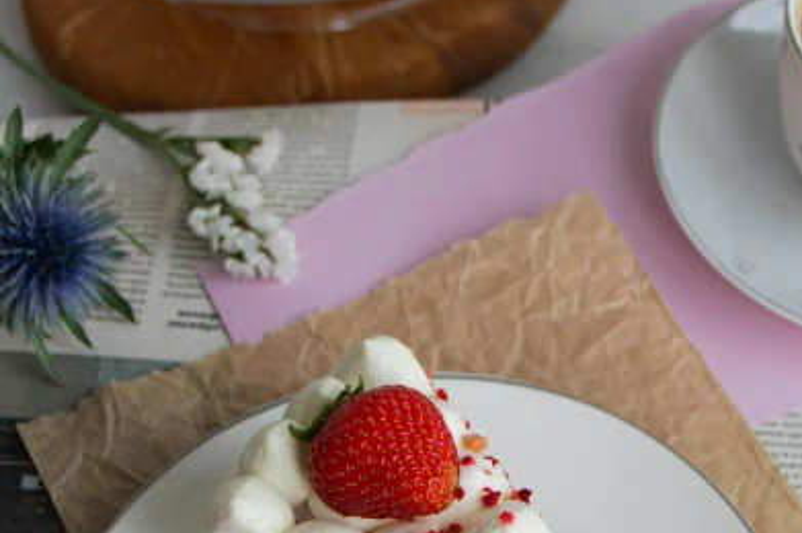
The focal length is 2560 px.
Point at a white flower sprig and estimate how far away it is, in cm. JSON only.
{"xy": [241, 208], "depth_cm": 73.5}
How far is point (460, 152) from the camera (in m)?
0.76
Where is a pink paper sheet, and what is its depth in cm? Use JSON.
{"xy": [530, 181], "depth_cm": 74.9}
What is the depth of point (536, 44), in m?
0.81
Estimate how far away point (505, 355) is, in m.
0.70
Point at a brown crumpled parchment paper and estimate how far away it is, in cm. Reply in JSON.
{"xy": [636, 376], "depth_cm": 69.6}
